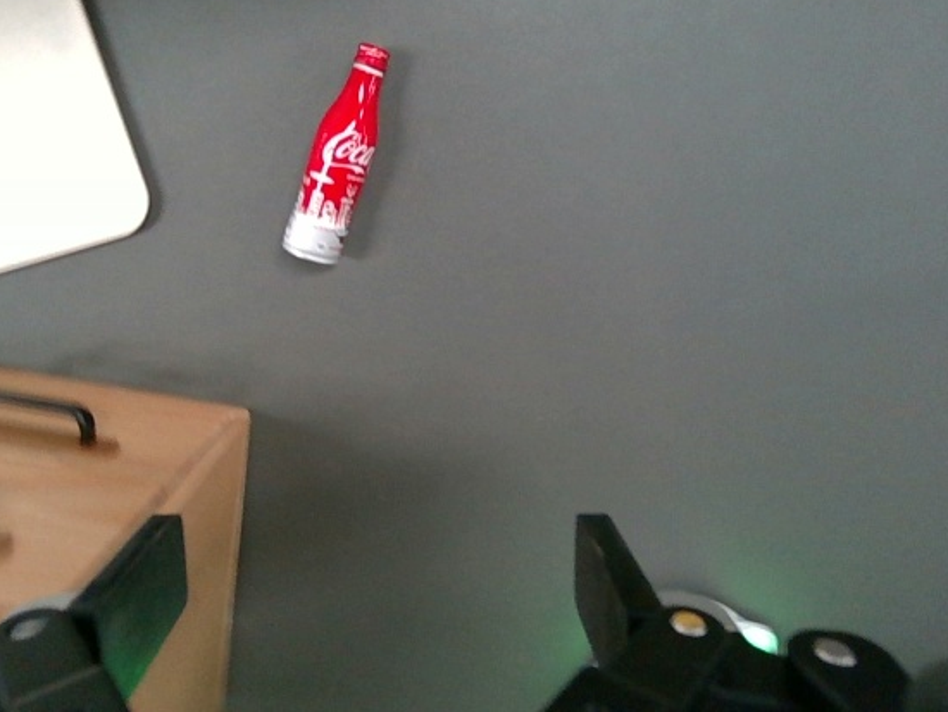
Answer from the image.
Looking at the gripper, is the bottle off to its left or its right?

left

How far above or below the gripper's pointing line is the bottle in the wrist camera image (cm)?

12.7 up

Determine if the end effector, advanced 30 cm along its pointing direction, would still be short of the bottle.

yep

